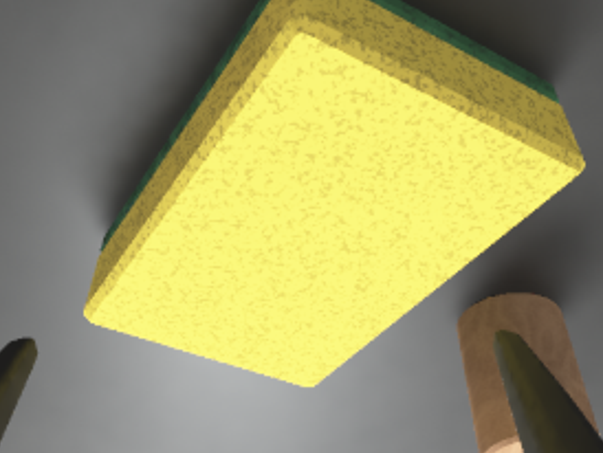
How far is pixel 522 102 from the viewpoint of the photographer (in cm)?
13.9

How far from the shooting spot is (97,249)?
0.201m

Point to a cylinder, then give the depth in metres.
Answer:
(485, 377), 0.205 metres

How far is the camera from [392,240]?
6.11 inches

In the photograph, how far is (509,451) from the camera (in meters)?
0.195

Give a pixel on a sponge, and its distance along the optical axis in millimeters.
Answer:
[326, 179], 140 millimeters

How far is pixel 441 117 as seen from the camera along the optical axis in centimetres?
12.7
